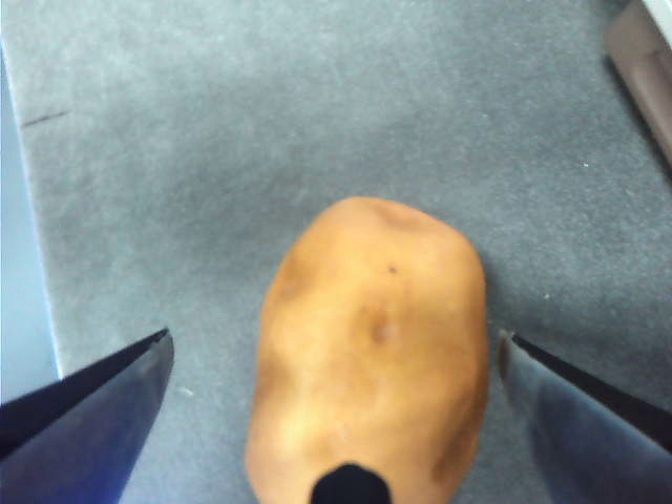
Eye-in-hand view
Between the dark grey table at pixel column 264, row 126 and the potato at pixel column 373, row 348, the one more in the foreground is the potato.
The depth of the spot at column 294, row 56 minus the depth of the spot at column 445, row 434 comes out to 7.9cm.
Depth-wise, of the spot at column 212, row 156 and the spot at column 491, row 402, the nearer is the spot at column 491, row 402.
Along the camera's viewing axis, the spot at column 221, row 454 is 15.4cm out.
The distance between the lens and the spot at column 287, row 208 is 16.9cm.
The spot at column 615, row 308 lies at roughly 15.3cm from the camera.
